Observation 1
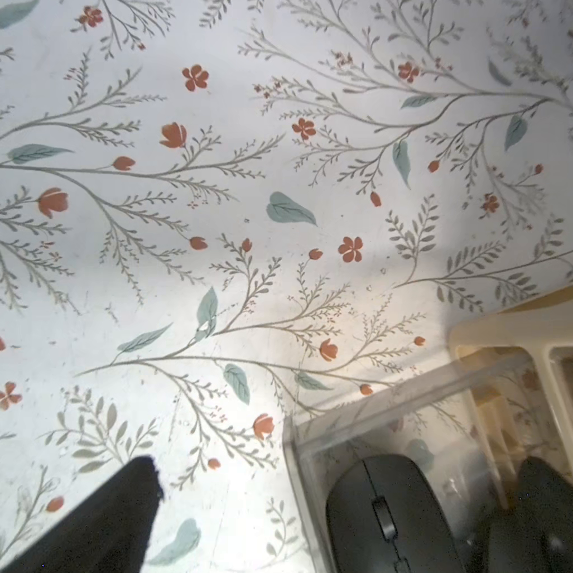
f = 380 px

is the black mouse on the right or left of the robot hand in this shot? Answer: Right
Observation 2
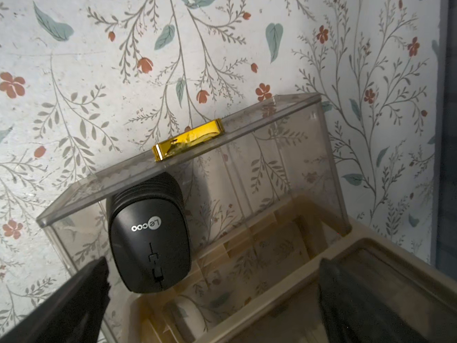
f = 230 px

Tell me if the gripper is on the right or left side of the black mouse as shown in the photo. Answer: Right
